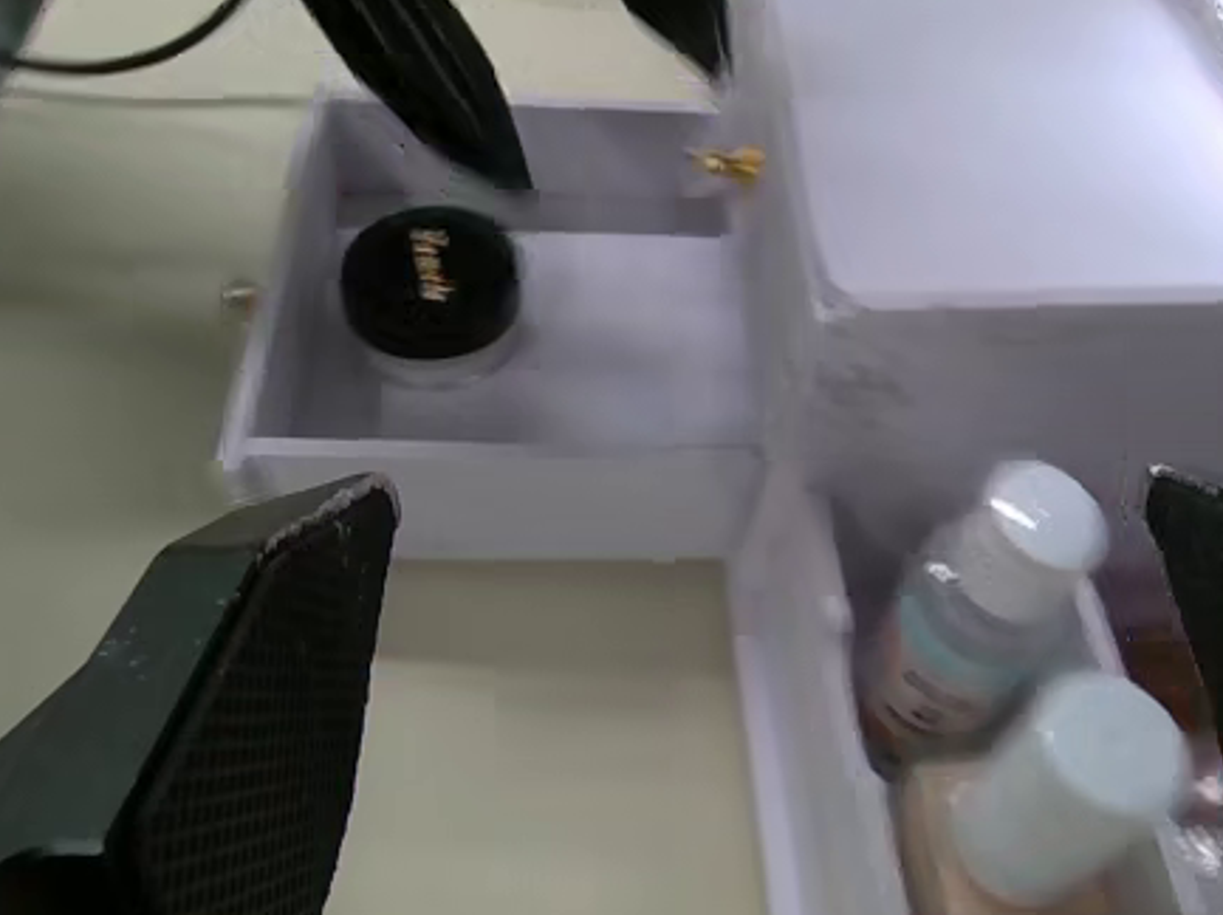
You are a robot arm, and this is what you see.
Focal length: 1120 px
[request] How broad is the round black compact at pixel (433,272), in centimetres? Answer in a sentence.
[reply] The physical width of the round black compact at pixel (433,272) comes out to 5.0 centimetres.
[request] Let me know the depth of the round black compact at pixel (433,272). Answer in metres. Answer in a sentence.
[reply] From the lens, the round black compact at pixel (433,272) is about 0.323 metres away.
